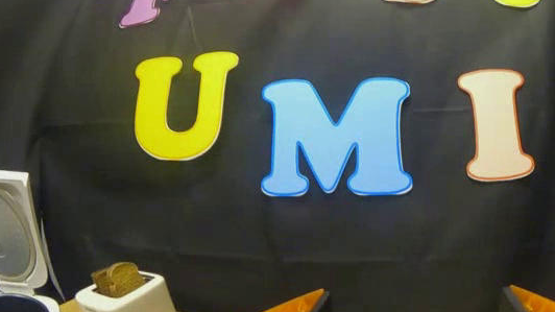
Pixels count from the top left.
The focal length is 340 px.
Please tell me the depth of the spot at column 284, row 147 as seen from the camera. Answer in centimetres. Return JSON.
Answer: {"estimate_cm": 77.6}
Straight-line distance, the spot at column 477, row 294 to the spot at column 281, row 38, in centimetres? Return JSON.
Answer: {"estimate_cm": 86.1}
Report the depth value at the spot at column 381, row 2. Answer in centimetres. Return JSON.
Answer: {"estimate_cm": 76.4}
